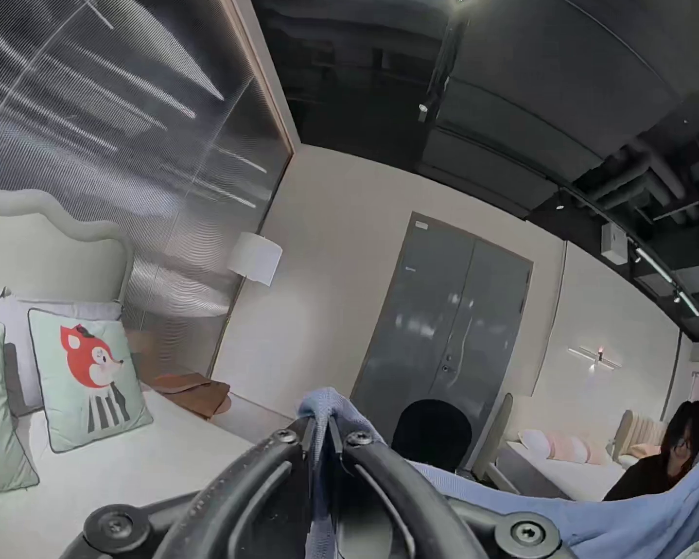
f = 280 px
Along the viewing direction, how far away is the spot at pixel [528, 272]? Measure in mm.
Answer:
Estimated at 2591 mm.
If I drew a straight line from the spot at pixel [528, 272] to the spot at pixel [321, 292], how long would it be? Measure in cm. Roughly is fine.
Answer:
roughly 219 cm
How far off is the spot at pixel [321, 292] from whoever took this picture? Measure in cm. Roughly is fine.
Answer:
252 cm.
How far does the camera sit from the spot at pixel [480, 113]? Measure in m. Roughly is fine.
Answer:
The depth is 1.67 m.
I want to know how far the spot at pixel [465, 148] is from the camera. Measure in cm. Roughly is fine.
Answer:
It's 212 cm away.
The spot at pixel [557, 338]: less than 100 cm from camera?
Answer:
No
